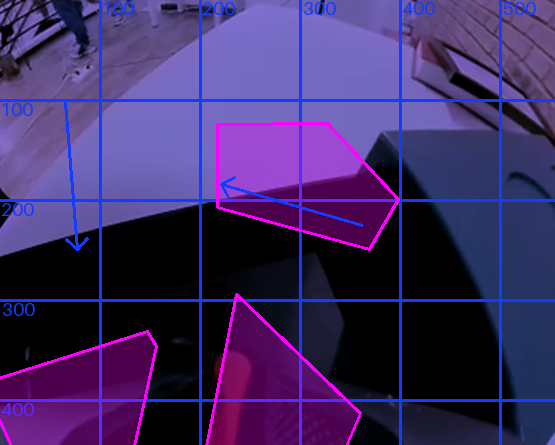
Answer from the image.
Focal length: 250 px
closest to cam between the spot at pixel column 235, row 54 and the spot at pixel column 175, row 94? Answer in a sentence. Between the spot at pixel column 235, row 54 and the spot at pixel column 175, row 94, the one more in the foreground is the spot at pixel column 175, row 94.
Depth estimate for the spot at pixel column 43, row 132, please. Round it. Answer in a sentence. Seen from the camera, the spot at pixel column 43, row 132 lies at a depth of 102 centimetres.
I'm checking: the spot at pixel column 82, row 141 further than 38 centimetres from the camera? no
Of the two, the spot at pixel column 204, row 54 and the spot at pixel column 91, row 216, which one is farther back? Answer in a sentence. Ranking the spot at pixel column 204, row 54 and the spot at pixel column 91, row 216 by depth, the farther comes out as the spot at pixel column 204, row 54.
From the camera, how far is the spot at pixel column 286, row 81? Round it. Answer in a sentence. The image puts the spot at pixel column 286, row 81 at a depth of 25 centimetres.
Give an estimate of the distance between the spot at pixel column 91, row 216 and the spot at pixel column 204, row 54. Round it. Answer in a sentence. The vector from the spot at pixel column 91, row 216 to the spot at pixel column 204, row 54 has a length of 24 centimetres.
